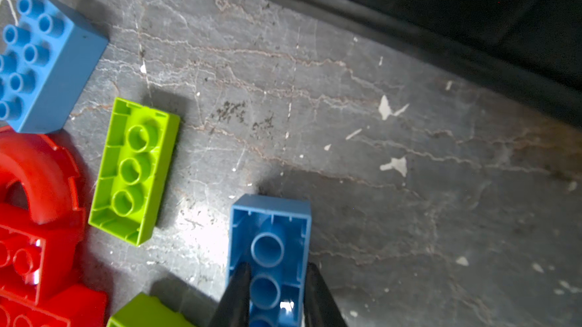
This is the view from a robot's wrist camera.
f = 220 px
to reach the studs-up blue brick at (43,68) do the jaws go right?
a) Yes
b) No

b

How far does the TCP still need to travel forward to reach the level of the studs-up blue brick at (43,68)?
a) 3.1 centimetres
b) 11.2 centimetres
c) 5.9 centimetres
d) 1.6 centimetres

c

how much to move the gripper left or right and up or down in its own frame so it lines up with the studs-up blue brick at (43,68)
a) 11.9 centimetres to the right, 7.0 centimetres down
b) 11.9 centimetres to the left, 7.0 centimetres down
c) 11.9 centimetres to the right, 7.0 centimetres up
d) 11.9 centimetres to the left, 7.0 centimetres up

d

